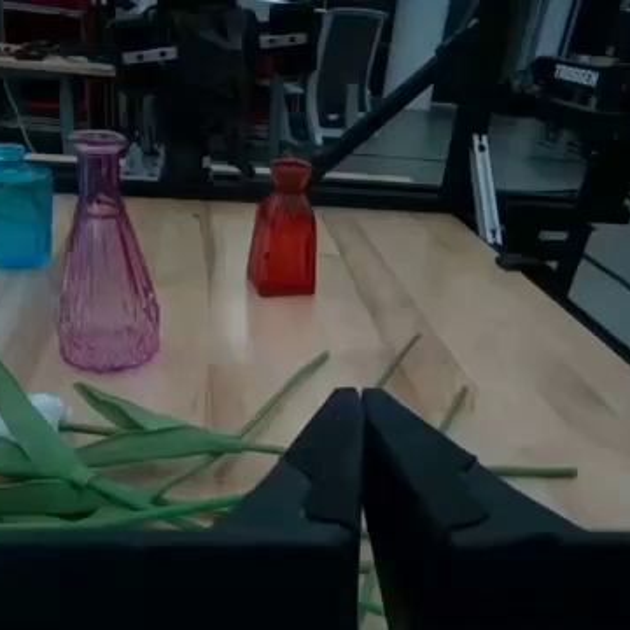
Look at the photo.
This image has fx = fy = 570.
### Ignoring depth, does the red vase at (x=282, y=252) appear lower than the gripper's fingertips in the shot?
no

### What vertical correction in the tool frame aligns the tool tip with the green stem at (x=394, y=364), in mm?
119mm down

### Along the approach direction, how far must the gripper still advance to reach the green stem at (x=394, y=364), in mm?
around 287mm

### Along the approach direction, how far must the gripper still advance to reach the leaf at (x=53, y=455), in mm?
around 134mm

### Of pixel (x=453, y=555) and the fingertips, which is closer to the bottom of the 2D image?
pixel (x=453, y=555)

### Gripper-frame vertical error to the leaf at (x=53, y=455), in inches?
3.8in down

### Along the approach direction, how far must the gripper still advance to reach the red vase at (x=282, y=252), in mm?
around 378mm

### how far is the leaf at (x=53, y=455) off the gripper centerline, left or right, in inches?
5.3in to the left

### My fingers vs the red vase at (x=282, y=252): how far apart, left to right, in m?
0.039m to the left

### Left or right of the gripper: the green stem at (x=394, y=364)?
right

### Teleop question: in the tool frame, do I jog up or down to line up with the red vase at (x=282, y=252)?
down

